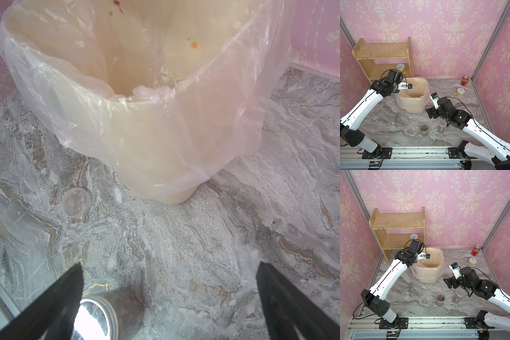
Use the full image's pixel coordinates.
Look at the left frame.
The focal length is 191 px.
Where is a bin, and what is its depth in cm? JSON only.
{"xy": [161, 141], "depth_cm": 12.6}
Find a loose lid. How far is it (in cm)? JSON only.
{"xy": [75, 202], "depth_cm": 37.9}
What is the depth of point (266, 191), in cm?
34.9
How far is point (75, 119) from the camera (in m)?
0.15
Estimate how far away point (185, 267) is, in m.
0.31
